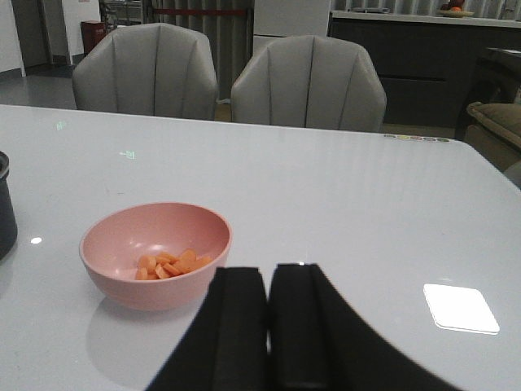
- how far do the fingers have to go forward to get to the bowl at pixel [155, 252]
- 267 mm
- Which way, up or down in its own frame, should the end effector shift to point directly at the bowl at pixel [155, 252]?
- down
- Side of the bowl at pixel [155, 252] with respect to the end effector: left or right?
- left
